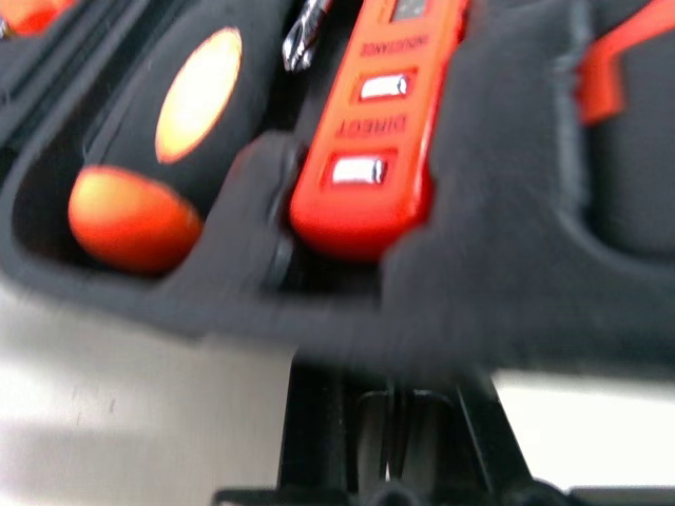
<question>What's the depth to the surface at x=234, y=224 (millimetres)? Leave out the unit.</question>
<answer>75</answer>
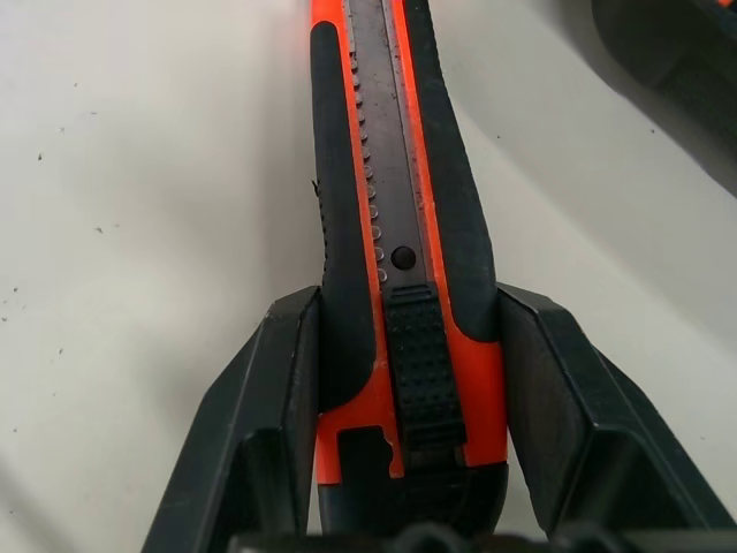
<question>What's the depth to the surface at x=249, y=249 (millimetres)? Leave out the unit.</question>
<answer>111</answer>
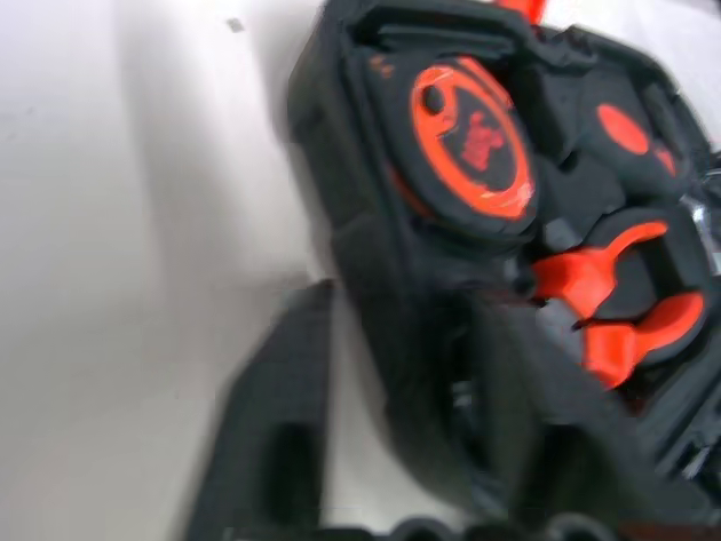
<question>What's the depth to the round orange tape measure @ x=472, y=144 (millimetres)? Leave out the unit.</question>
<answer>115</answer>
